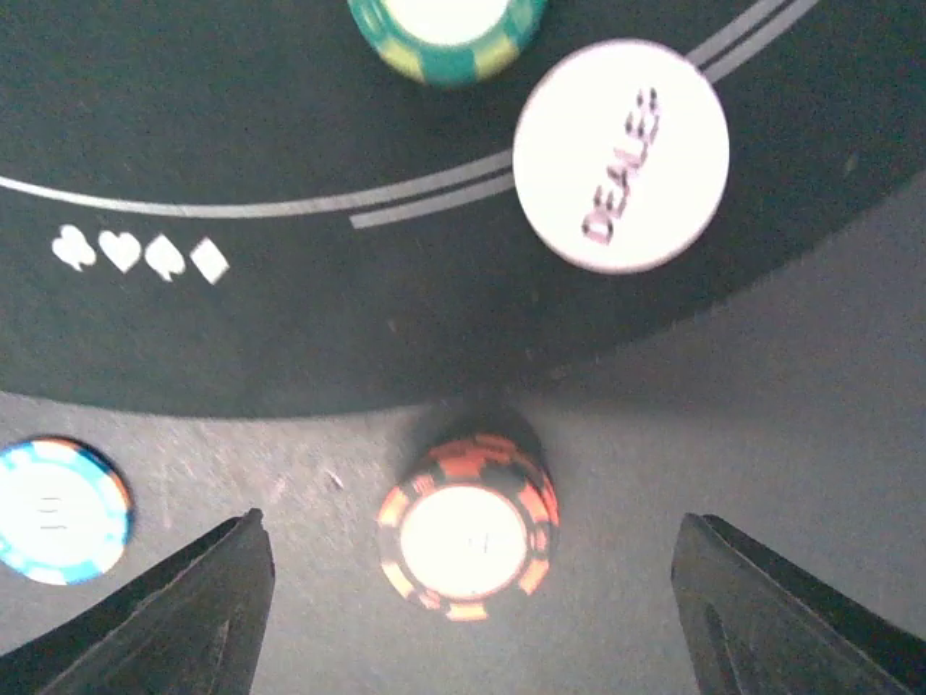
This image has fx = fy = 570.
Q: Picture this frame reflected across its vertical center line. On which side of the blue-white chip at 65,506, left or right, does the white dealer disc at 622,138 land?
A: left
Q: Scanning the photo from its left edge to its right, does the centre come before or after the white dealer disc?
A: before
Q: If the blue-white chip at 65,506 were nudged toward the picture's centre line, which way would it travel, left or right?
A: right
